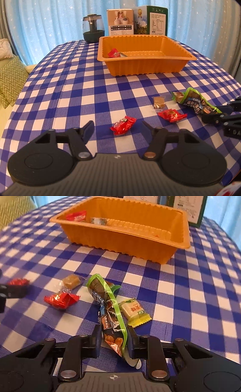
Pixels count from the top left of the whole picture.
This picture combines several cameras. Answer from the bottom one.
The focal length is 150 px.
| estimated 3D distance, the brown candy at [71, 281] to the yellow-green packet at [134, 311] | 102 mm. |
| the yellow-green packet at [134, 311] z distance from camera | 194 mm. |
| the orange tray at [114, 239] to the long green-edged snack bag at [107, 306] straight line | 165 mm. |
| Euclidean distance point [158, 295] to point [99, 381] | 193 mm. |
